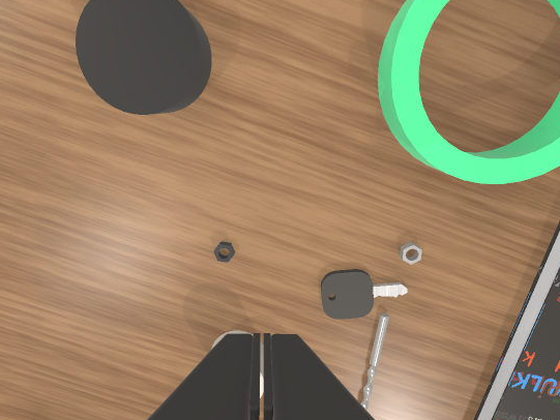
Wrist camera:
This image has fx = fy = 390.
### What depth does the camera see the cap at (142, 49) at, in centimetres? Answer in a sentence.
Seen from the camera, the cap at (142, 49) lies at a depth of 15.9 cm.

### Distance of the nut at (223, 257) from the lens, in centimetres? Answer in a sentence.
The distance from the camera to the nut at (223, 257) is 21.2 cm.

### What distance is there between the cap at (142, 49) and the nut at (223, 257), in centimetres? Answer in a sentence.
The cap at (142, 49) and the nut at (223, 257) are 10.7 cm apart.

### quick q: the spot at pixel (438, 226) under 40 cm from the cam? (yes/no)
yes

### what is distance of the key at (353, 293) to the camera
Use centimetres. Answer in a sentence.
Looking through the camera, the key at (353, 293) is about 21.6 cm away.

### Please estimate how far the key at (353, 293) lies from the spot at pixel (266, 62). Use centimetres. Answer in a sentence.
The 3D distance between the key at (353, 293) and the spot at pixel (266, 62) comes to 12.7 cm.

